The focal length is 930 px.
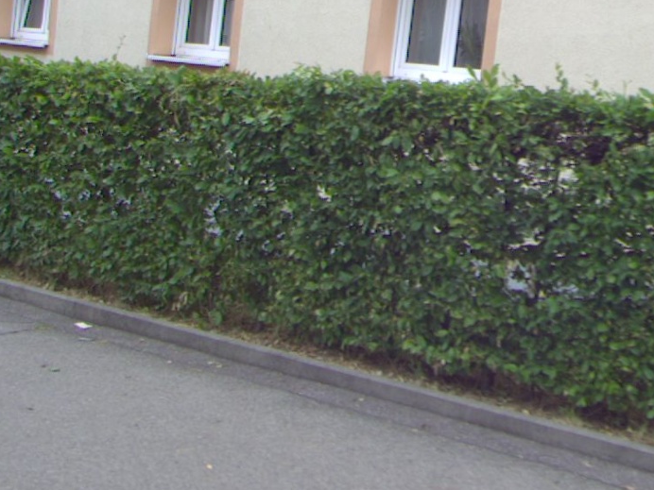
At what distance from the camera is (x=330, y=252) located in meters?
5.49

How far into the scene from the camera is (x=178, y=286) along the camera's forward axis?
243 inches

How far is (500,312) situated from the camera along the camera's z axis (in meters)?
4.64

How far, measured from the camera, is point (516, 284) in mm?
4929

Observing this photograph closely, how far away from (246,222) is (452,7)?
11.7 ft

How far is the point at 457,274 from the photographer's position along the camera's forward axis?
15.6ft

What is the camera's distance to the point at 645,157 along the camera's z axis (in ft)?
13.4

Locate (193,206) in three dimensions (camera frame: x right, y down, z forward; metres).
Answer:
(-0.81, -0.24, 6.02)

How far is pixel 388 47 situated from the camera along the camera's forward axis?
8.58 metres

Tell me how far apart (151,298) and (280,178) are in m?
1.38

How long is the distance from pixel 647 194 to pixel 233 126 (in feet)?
9.15

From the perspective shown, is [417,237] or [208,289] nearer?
[417,237]

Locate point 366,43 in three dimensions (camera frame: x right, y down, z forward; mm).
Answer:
(369, -1785, 8564)

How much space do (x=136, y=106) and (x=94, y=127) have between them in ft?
1.21

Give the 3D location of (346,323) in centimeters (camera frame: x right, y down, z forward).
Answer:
(12, 43, 544)

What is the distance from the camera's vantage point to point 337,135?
5226 millimetres

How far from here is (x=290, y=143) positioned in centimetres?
544

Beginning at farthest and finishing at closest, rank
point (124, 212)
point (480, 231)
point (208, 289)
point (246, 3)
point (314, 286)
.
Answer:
point (246, 3)
point (124, 212)
point (208, 289)
point (314, 286)
point (480, 231)

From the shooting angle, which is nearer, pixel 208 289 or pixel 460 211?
pixel 460 211

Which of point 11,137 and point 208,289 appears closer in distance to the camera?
point 208,289

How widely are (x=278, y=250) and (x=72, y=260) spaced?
194 cm

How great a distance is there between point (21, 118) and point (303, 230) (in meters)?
2.74

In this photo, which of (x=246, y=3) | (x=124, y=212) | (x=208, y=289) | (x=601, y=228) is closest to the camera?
(x=601, y=228)
